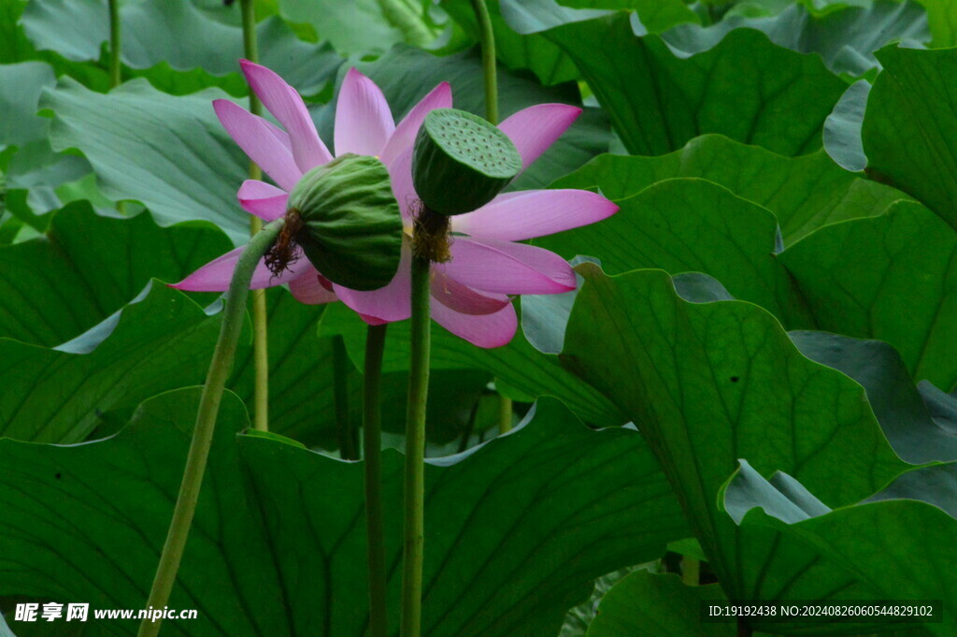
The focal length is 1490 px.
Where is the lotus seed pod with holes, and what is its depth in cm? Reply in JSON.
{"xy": [349, 222], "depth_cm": 86.8}
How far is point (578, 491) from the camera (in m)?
1.24
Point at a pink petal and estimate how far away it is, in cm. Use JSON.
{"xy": [534, 214], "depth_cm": 96.4}
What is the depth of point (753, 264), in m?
1.42
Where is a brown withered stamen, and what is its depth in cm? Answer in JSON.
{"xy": [284, 244], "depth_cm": 87.5}
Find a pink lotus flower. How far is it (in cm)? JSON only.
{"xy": [475, 233], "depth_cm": 97.5}
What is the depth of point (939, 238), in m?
1.35
